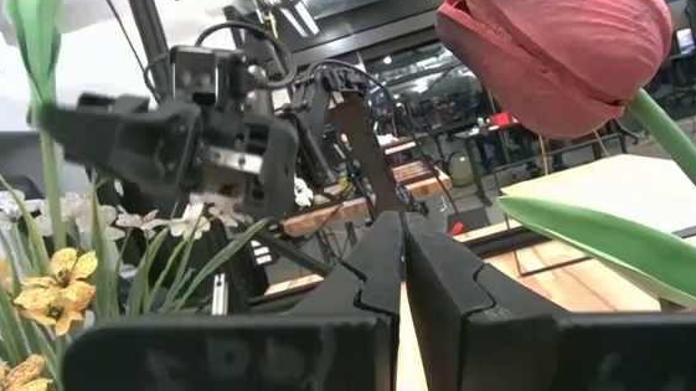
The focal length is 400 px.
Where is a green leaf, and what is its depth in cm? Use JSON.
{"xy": [689, 274], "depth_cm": 9.4}
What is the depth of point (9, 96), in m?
3.510
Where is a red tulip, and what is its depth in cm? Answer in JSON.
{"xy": [553, 17], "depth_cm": 7.2}
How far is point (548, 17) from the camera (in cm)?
7.2
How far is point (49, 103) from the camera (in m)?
0.213
